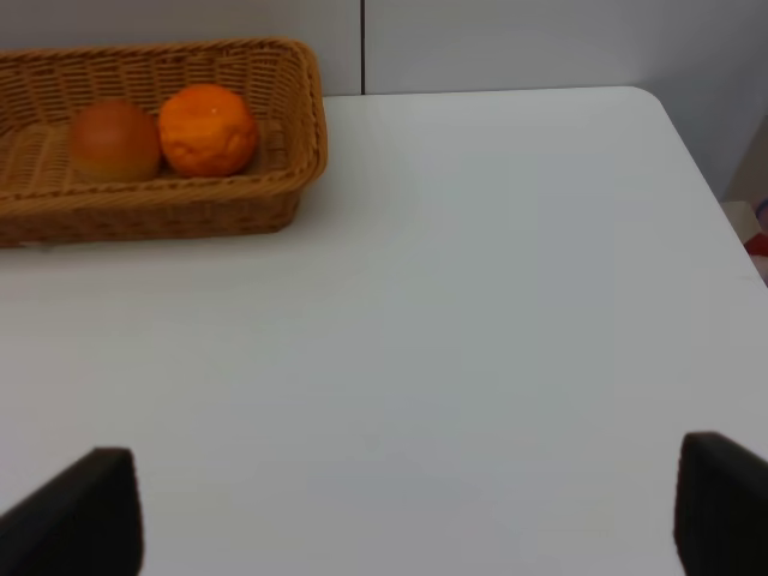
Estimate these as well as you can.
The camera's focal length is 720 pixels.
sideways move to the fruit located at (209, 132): Left 5.0 in.
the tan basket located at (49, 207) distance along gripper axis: 13.7 in.
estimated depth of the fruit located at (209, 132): 20.3 in.
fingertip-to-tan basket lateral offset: Left 8.4 in.
